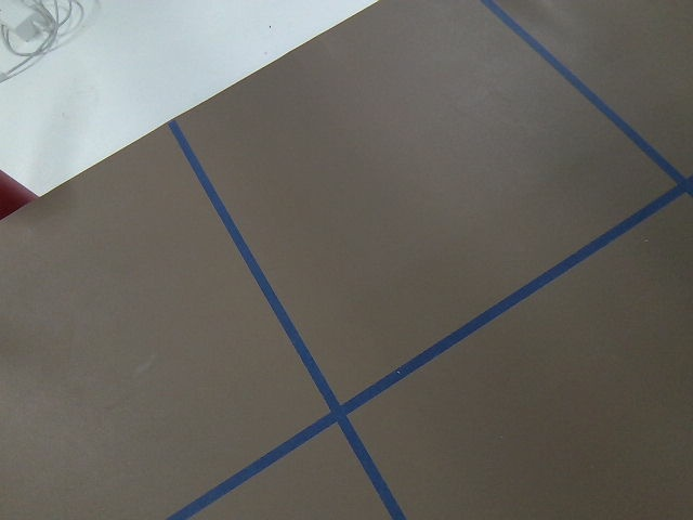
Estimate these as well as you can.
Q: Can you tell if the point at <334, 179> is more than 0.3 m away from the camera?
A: Yep.
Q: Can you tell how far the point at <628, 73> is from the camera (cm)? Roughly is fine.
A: The camera is 55 cm from the point at <628, 73>.
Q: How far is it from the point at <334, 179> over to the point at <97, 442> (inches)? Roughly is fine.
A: About 14 in.
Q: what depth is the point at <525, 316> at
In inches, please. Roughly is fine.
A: I'd say 19 in.
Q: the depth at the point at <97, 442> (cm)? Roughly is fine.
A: The camera is 49 cm from the point at <97, 442>.
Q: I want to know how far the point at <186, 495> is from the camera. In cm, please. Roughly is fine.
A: Roughly 46 cm from the viewpoint.
